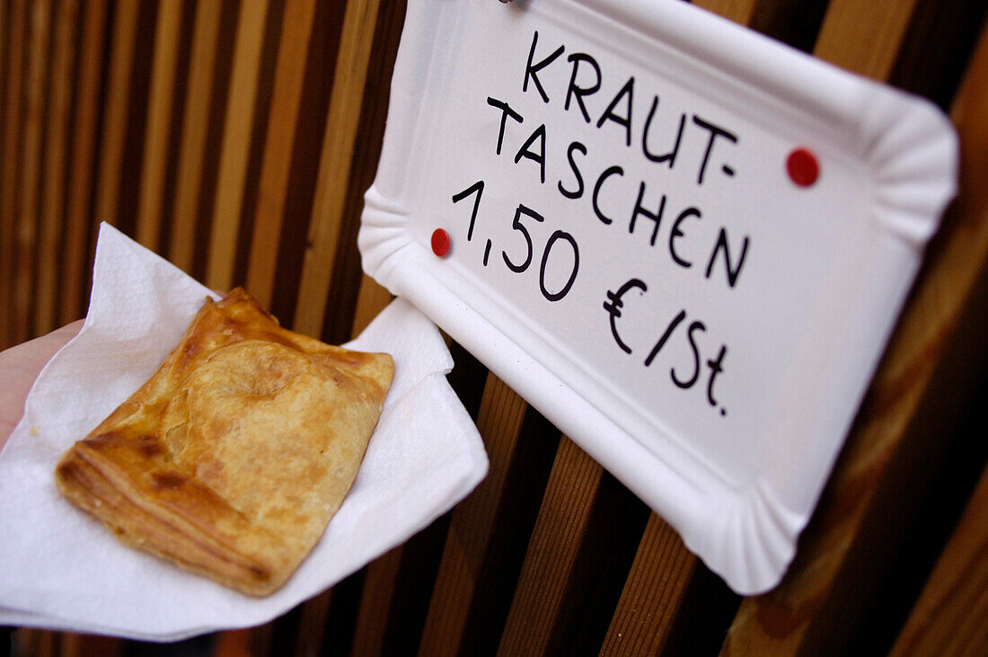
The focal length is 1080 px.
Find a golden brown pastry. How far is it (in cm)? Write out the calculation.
Location: (233, 446)
Edges: (109, 526), (384, 354)
Size in the image = sqrt((384 - 109)^2 + (526 - 354)^2) = 324 px
Physical size: about 10.5 cm
Distance from the camera = focal length * physical size / size in the image = 1080 * 10.5 / 324 = 35.0 cm
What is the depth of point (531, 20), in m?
0.347
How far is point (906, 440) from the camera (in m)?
0.283
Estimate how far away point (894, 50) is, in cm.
27.8
